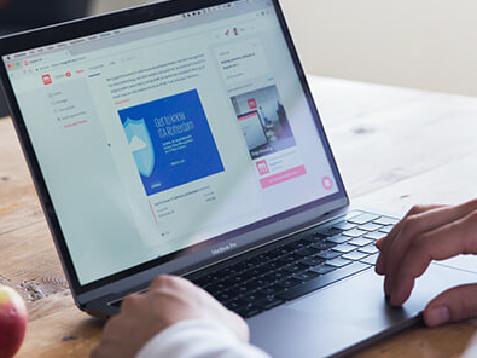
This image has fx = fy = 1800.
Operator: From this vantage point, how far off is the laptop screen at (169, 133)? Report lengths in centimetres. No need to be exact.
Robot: around 143 cm
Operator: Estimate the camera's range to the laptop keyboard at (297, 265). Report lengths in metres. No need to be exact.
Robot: around 1.41 m
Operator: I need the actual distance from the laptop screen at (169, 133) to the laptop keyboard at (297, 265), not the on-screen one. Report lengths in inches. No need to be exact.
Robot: around 6 in
